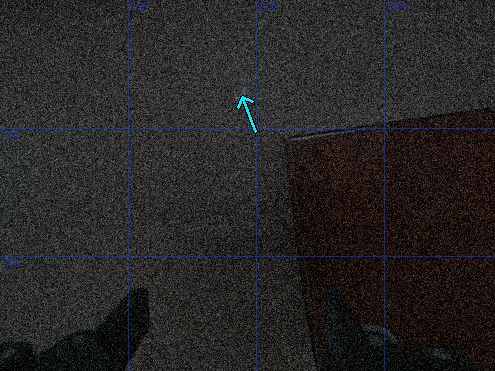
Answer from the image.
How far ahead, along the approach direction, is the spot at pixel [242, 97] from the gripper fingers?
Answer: approx. 368 millimetres
